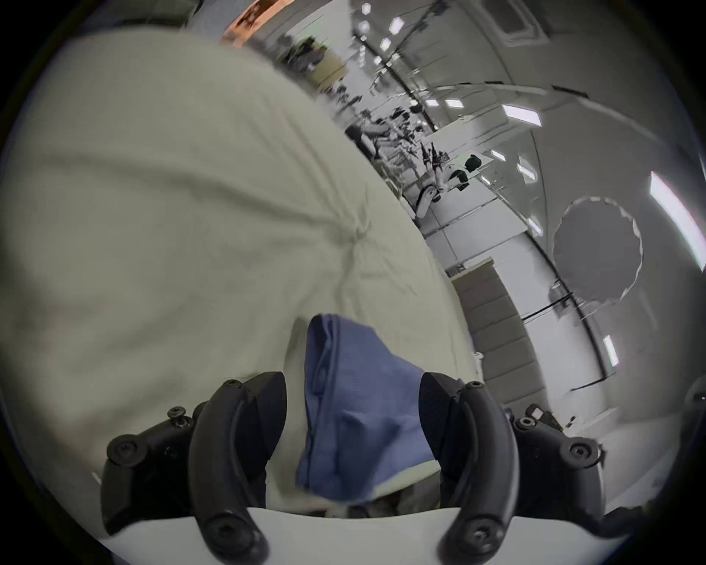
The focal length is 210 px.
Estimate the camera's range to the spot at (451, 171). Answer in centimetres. 224.6 cm
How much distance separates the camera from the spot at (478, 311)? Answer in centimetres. 119.2 cm
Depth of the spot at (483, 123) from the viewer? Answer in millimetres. 3975 mm
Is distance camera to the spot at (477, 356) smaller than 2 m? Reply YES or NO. YES
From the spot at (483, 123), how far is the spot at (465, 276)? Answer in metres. 5.882 m
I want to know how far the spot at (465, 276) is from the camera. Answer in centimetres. 140.3 cm
